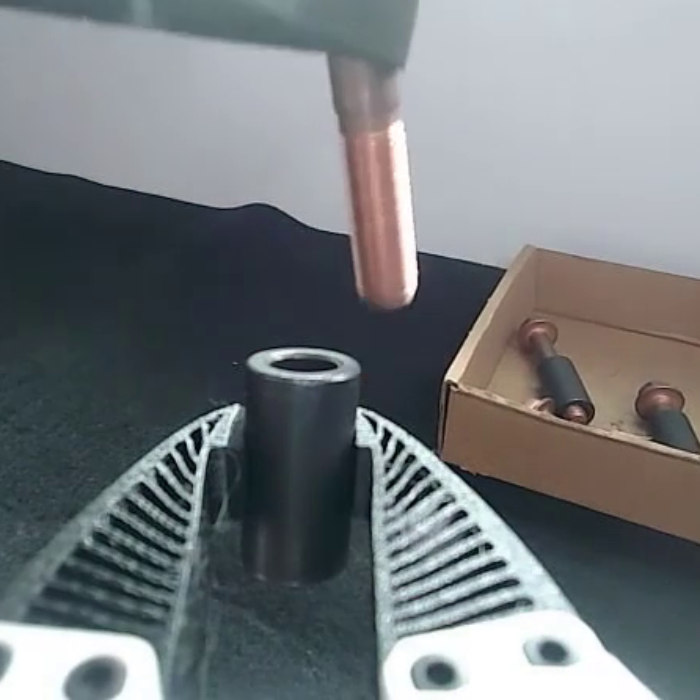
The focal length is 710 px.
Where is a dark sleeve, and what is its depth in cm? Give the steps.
Location: (300, 482)
Opposite edges: (296, 583), (303, 348)
Span in the image = √((303 − 296)² + (583 − 348)²) = 235 px
True span ≈ 4.1 cm
Distance = focal length × true span / span in the image = 710 × 4.1 / 235 = 12.4 cm
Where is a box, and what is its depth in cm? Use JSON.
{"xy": [601, 466], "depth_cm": 26.5}
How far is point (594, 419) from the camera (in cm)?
31.7
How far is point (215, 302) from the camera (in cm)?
43.2
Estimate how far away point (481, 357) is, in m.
0.314
